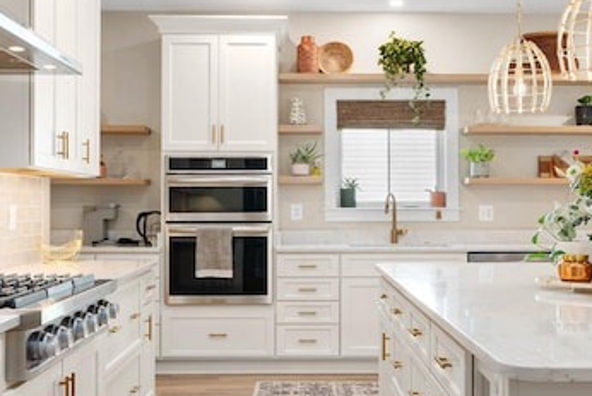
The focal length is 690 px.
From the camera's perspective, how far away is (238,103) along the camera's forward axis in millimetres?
5079

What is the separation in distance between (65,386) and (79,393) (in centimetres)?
20

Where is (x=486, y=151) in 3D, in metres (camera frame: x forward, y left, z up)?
(5.46, -1.52, 0.37)

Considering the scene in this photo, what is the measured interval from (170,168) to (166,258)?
25.4 inches

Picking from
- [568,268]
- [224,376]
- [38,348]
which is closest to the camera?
[38,348]

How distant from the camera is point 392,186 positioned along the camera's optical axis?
5.61 meters

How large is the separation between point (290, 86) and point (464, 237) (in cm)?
186

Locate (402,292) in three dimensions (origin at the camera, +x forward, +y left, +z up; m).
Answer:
(2.54, -0.40, -0.35)

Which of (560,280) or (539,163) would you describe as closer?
(560,280)

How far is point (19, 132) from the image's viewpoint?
2.96m

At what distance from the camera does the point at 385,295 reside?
10.9 ft

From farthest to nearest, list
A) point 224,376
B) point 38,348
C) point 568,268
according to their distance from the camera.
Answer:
1. point 224,376
2. point 568,268
3. point 38,348

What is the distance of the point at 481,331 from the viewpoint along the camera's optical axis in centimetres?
159

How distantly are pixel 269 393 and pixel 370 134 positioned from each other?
2.27 meters

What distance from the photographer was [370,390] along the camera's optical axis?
452 centimetres

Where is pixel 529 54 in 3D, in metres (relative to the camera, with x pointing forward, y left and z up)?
(3.29, -1.12, 0.69)

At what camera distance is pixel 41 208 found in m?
3.95

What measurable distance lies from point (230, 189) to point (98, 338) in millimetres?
2319

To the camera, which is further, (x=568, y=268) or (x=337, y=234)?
(x=337, y=234)

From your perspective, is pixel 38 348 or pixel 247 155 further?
pixel 247 155

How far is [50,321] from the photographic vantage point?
6.83 ft

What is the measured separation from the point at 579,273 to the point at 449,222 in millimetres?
3110

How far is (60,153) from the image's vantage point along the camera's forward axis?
334cm
